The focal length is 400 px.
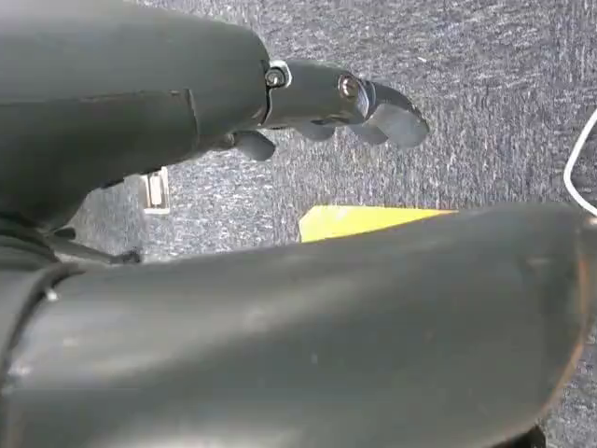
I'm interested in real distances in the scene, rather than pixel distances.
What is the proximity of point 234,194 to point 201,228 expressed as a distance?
53 mm

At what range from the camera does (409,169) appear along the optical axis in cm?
26.0

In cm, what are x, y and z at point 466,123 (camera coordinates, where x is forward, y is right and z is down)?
(23.8, 10.2, -6.1)

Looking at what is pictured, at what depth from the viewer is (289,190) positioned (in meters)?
0.315

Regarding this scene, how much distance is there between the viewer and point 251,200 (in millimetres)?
338

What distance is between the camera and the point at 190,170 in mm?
373

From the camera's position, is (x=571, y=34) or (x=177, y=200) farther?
(x=177, y=200)

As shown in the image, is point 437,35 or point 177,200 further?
point 177,200

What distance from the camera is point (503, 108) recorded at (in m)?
0.226

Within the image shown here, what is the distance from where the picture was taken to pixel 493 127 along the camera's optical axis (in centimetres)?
23.0

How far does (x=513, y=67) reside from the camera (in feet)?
0.723

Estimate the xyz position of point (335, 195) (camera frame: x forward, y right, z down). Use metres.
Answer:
(0.293, 0.027, -0.021)

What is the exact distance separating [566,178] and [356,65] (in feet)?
0.488

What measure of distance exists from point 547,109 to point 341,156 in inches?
5.10

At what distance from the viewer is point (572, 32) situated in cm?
20.4

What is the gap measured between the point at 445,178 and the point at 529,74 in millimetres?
73

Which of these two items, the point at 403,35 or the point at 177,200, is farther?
the point at 177,200

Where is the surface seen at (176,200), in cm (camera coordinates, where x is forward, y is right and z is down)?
(38.8, -11.6, -2.3)

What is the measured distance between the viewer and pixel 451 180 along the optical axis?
0.246m

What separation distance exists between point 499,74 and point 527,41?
0.021 metres

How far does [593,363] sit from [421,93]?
18.6 cm
